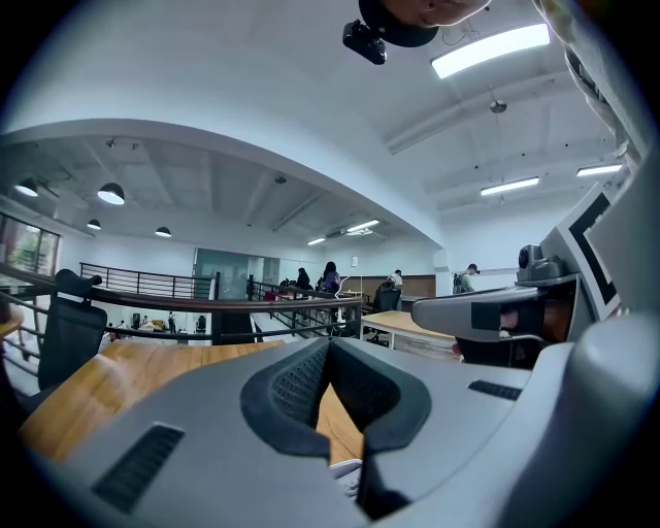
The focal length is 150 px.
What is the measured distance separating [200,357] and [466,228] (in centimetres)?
618.4

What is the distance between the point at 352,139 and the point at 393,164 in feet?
3.92

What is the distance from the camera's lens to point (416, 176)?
3246 millimetres

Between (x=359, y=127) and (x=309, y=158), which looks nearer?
(x=309, y=158)

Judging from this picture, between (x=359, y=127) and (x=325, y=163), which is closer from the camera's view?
(x=325, y=163)

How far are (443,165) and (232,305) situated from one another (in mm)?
4446

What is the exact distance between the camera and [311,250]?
698.6 centimetres

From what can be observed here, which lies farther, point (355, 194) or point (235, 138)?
point (355, 194)

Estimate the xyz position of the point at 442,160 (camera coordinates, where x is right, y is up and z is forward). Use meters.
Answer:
(2.423, 2.230, 2.576)

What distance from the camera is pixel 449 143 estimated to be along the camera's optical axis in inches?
84.28

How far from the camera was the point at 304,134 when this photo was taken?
1490 millimetres

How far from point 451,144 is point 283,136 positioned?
10.306 ft

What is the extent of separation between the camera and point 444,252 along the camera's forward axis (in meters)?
4.21

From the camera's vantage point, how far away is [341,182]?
172.8 centimetres

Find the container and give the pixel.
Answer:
(345, 476)

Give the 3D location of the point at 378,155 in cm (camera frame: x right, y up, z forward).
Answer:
(87.4, 196.9, 243.8)

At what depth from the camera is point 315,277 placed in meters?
6.71

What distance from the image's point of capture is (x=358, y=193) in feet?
6.19
